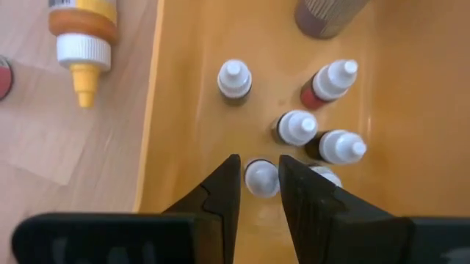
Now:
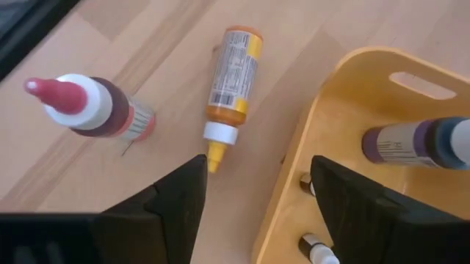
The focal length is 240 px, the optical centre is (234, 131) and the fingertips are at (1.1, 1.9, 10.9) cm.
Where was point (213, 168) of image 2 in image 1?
[85, 101]
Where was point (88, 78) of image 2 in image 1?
out of view
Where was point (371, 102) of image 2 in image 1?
out of view
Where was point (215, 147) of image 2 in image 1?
[78, 71]
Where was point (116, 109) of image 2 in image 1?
out of view
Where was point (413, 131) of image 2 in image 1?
out of view
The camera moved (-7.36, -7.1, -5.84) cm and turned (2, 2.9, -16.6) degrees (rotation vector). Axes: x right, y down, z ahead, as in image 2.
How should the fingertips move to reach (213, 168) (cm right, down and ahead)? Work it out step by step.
Same point in image 1: (85, 101)
Lens distortion: small
With the camera's turn undone = (85, 101) rotated by (-2, -2.9, 16.6) degrees = (83, 64)
Shift in x = 83 − 213 = -130 px
Pixels from centre = 83 − 234 = -151 px
Depth = (focal length × move right − pixels from centre × move ahead) / shift = (240 × (-7.36) − (-151) × (-5.84)) / (-130) = (-1766.4 − 881.84) / (-130) = -2648.24 / (-130) = 20.4 cm
Right of the camera = (x − centre x) × depth / focal length = (213 − 234) × 20.4 / 240 = -1.8 cm
Down from the camera = (y − centre y) × depth / focal length = (168 − 131) × 20.4 / 240 = 3.1 cm
Offset = (right, down, depth) − fingertips = (-1.8, 3.1, 20.4) − (1.1, 1.9, 10.9) = (-2.9, 1.2, 9.5) cm
If I closed now, would that point be between the fingertips? no
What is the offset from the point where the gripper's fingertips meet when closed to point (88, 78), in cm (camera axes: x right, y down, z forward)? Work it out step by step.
Same point in image 1: out of view, so can't triangulate
Depth by eye ≈ 11.9 cm
Right of the camera = (x − centre x) × depth / focal length = (88 − 234) × 11.9 / 240 = -7.2 cm
Down from the camera = (y − centre y) × depth / focal length = (78 − 131) × 11.9 / 240 = -2.6 cm
Offset = (right, down, depth) − fingertips = (-7.2, -2.6, 11.9) − (1.1, 1.9, 10.9) = (-8.3, -4.5, 1.0) cm
If I closed now, would that point be between the fingertips? no
